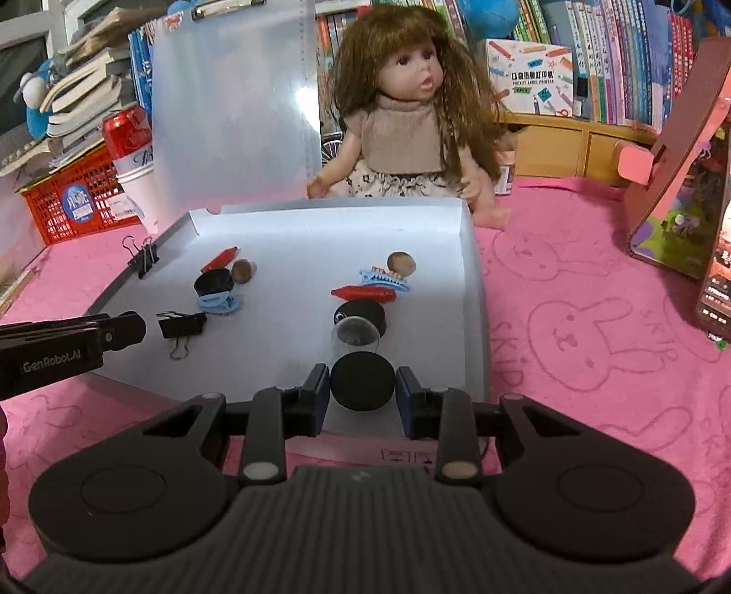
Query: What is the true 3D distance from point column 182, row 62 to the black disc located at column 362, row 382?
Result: 45.1cm.
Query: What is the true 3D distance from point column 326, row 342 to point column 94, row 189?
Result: 52.2cm.
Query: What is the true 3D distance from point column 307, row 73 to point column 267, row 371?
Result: 32.7cm.
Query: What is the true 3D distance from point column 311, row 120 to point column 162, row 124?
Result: 20.1cm.
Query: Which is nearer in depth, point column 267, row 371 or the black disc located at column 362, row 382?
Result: The black disc located at column 362, row 382.
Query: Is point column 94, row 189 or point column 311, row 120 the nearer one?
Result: Point column 311, row 120.
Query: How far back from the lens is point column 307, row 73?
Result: 33.1cm.
